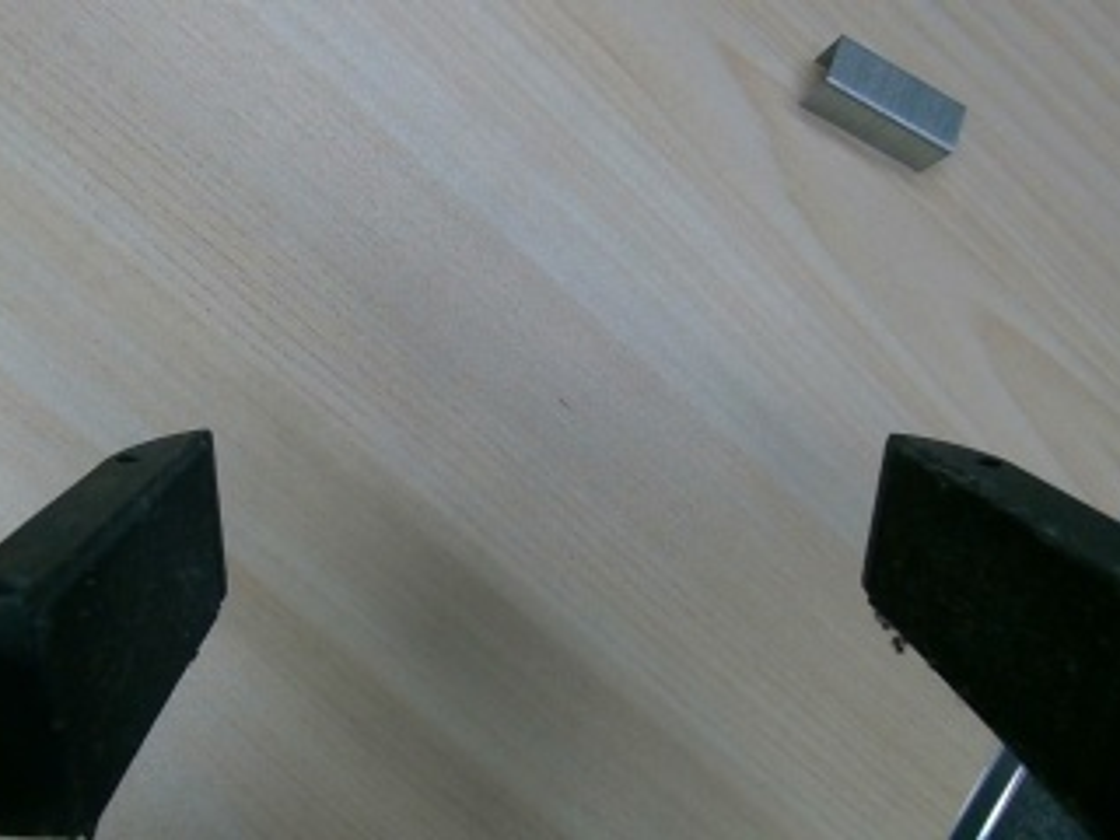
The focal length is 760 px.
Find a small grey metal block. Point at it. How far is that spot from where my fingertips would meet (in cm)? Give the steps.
Where the fingertips would meet: at (538, 463), depth ~ 11.2 cm
Small grey metal block: at (869, 96), depth ~ 16.4 cm
Ahead = object depth - fingertip depth = 16.4 - 11.2 = 5.2 cm
Right of the fingertips ~ 7.6 cm
Down from the fingertips ~ -7.7 cm
Straight-line distance = sqrt(ahead**2 + right**2 + down**2) = sqrt(5.2**2 + 7.6**2 + (-7.7)**2) = 12.0 cm
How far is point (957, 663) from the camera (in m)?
0.080
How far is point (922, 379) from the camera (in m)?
0.170
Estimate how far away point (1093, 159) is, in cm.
18.8
